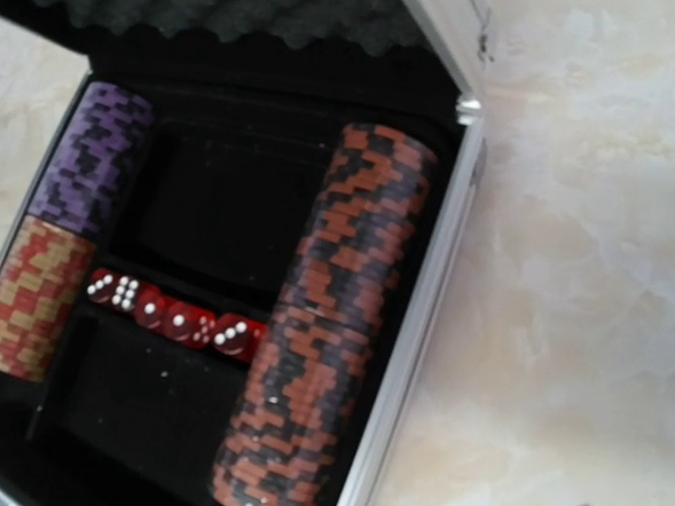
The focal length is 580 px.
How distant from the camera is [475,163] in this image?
203 mm

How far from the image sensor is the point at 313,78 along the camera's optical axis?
22.1cm

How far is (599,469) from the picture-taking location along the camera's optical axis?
0.18 meters

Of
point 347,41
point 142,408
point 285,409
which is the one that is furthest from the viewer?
point 142,408

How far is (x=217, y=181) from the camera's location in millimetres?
263

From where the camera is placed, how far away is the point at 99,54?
26.9cm

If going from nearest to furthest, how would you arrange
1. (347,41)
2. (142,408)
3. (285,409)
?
1. (285,409)
2. (347,41)
3. (142,408)

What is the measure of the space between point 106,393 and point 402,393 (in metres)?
0.14

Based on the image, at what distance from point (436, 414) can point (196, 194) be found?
145 millimetres

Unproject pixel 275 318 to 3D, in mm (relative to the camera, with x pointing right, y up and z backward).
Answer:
(-21, -22, -193)

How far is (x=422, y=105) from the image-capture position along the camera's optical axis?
205mm

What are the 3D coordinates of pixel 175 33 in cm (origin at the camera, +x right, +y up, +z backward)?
(-7.2, 9.8, -24.6)

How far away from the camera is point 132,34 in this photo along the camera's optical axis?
25.7 centimetres

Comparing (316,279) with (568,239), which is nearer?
(316,279)

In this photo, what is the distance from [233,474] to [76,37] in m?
0.22

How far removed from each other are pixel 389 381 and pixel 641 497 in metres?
0.10

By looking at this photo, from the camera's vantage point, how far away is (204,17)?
0.22 meters

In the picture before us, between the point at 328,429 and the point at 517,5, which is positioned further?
the point at 517,5

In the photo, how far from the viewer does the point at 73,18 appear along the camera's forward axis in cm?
25.2

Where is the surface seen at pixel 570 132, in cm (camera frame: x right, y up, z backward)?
(9.4, 4.9, -22.3)

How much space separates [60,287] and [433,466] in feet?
0.57

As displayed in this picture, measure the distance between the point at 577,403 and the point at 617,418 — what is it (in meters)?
0.01

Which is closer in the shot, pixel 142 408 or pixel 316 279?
pixel 316 279
